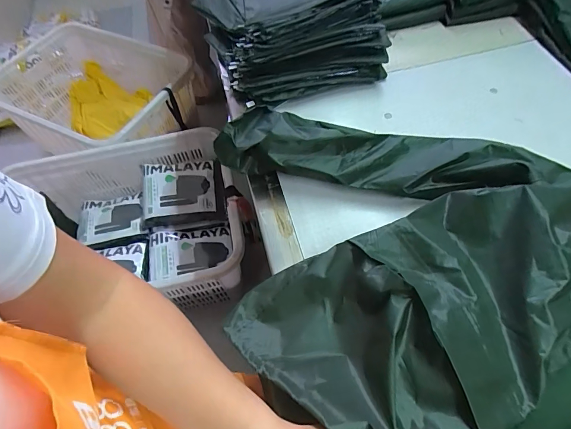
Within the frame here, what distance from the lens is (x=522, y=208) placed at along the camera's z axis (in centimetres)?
43.7

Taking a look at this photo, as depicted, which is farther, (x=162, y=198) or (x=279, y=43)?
(x=162, y=198)

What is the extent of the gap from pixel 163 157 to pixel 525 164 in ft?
3.573

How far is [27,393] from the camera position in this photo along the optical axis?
0.614 feet

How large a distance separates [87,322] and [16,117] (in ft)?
4.510

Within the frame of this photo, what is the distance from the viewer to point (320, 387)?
13.84 inches

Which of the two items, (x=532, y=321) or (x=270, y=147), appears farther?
(x=270, y=147)

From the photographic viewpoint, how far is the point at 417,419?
1.172 ft

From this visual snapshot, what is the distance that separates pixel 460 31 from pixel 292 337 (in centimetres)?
79.0

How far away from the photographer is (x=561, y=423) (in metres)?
0.390

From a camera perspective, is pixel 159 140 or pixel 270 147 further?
pixel 159 140

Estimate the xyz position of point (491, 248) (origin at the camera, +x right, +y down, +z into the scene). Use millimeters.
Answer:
(262, 43, 449)

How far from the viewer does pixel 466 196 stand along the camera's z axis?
48.0cm

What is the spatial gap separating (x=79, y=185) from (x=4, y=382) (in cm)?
130.9

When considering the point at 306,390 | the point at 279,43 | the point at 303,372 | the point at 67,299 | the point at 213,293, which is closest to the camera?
the point at 67,299

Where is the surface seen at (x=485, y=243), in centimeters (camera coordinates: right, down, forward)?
(25.7, 3.7, 45.4)

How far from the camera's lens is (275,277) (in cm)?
49.9

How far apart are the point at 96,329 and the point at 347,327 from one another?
0.910ft

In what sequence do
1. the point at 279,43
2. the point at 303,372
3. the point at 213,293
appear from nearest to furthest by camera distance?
the point at 303,372
the point at 279,43
the point at 213,293

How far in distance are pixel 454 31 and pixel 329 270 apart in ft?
2.254

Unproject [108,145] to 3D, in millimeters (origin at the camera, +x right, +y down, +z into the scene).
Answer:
(-615, -239, 1229)

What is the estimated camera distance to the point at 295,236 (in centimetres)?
54.0

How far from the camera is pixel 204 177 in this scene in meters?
1.243
